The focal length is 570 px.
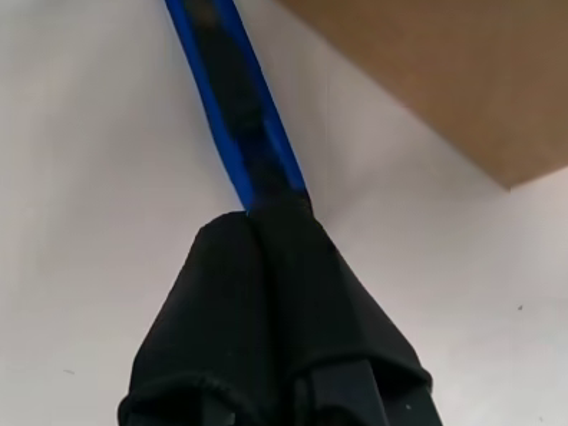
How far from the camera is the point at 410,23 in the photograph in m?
0.114

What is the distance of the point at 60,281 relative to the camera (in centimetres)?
12.6

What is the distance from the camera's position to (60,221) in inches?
5.08

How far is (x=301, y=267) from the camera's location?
0.072 m

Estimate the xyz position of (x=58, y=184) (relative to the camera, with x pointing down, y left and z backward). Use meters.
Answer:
(-0.007, 0.054, -0.131)

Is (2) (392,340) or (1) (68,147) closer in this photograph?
(2) (392,340)

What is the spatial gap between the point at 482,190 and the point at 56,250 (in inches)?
3.93

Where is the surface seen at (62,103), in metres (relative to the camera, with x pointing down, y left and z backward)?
(-0.027, 0.055, -0.136)

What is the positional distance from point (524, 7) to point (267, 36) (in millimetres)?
72

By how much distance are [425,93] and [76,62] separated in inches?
3.37

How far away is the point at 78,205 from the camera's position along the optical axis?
130mm

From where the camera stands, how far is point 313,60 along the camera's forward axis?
14.6cm

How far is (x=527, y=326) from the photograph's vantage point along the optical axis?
131 mm

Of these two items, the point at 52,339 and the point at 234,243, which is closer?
the point at 234,243

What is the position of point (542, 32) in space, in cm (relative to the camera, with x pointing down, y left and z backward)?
(-2.8, -4.0, -9.2)

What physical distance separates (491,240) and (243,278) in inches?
3.26

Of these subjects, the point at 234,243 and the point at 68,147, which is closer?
the point at 234,243

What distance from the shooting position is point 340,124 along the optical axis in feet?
0.464

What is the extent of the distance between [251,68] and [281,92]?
0.050 feet

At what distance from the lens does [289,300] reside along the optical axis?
6.8 cm

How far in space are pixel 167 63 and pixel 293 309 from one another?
93 mm
